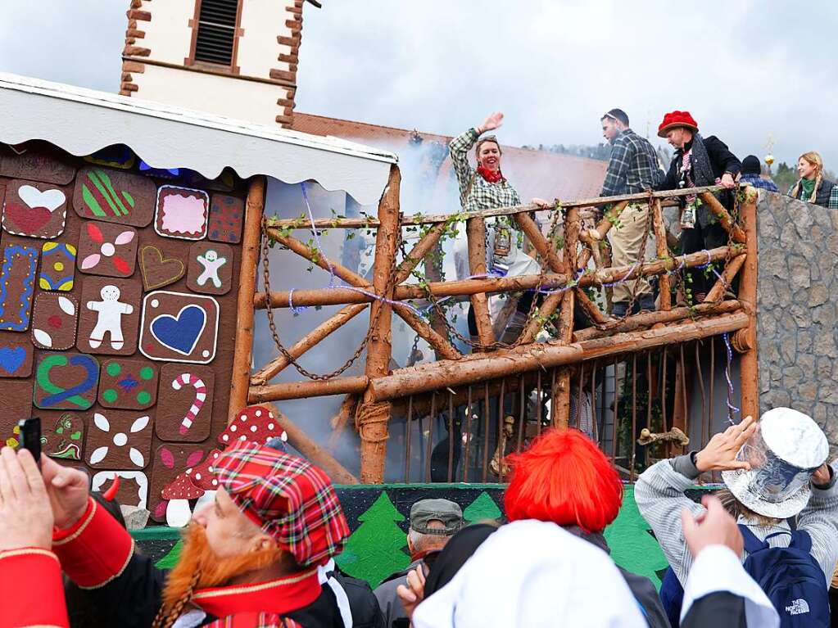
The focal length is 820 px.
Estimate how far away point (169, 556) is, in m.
3.898
